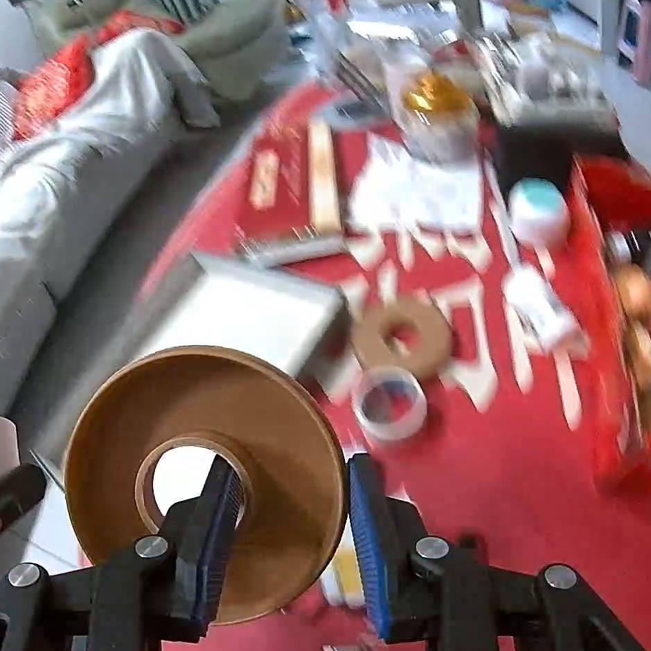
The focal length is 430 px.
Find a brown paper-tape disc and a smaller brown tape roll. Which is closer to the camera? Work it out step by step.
Brown paper-tape disc: at (224, 400), depth ~ 12.7 cm
Smaller brown tape roll: at (371, 336), depth ~ 36.1 cm
Comparison: 12.7 < 36.1
Answer: brown paper-tape disc
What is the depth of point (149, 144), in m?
1.309
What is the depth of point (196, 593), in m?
0.069
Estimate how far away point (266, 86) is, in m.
1.921
